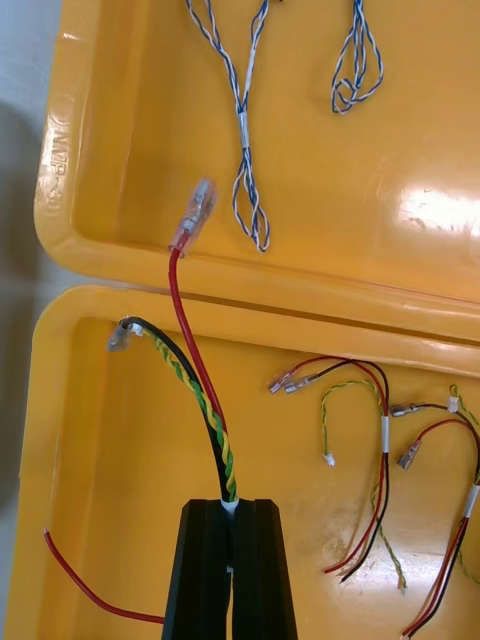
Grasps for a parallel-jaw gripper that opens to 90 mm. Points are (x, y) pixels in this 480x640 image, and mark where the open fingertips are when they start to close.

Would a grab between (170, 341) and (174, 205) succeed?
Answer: Yes

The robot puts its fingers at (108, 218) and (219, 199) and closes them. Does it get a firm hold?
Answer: No

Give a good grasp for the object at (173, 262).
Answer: [[143, 274], [205, 268]]

